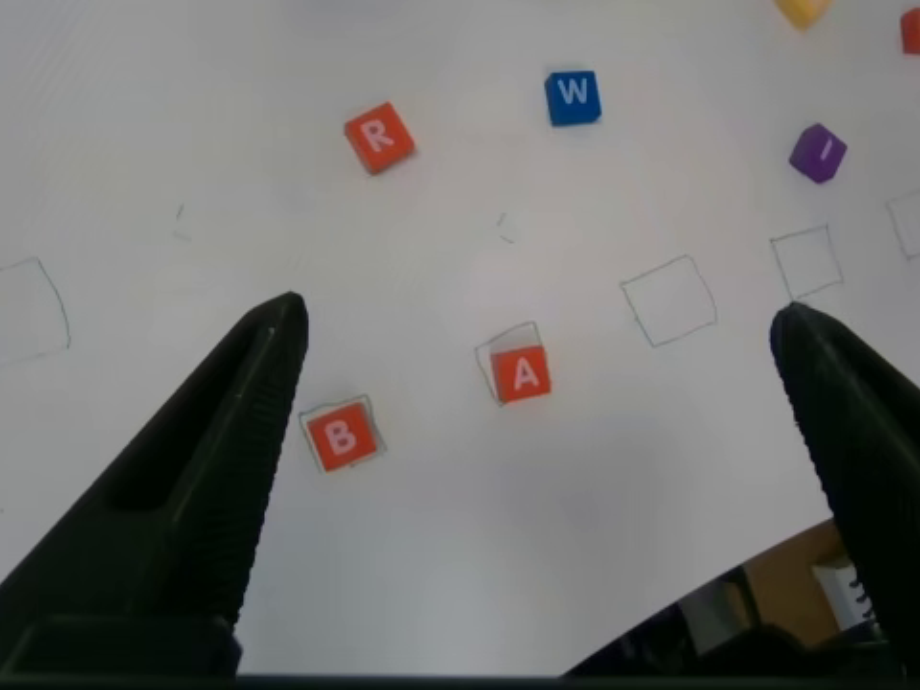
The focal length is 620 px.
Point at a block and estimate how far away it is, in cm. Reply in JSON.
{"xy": [376, 133], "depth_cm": 35.3}
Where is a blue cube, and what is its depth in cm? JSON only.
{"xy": [572, 92], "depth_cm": 38.7}
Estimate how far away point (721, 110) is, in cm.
43.3
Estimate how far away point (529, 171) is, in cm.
39.4
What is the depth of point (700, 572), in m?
0.41
